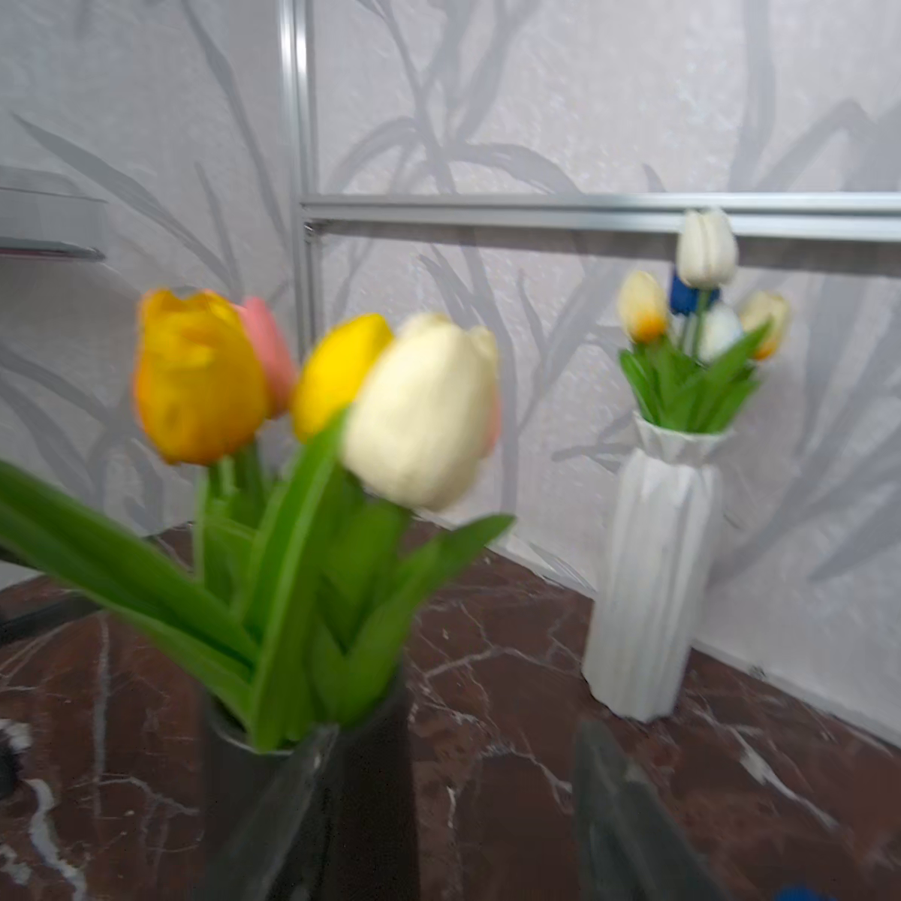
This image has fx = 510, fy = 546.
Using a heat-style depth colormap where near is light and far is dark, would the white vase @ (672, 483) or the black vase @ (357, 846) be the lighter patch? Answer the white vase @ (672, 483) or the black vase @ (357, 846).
The black vase.
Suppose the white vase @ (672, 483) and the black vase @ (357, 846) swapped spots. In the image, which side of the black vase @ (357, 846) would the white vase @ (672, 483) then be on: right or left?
Left.
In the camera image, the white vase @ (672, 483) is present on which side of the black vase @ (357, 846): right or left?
Right.
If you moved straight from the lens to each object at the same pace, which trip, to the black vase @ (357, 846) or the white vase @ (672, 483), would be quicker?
The black vase.
